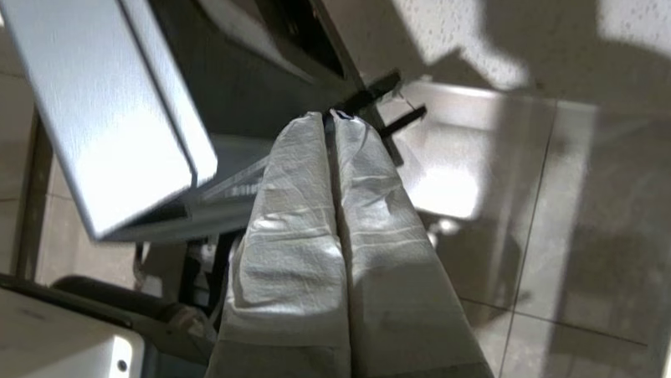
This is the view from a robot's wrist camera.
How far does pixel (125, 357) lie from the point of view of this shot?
44.9 cm
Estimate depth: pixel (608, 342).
36.2 cm
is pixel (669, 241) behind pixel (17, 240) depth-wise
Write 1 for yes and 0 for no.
0
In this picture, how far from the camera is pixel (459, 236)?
38.2 cm
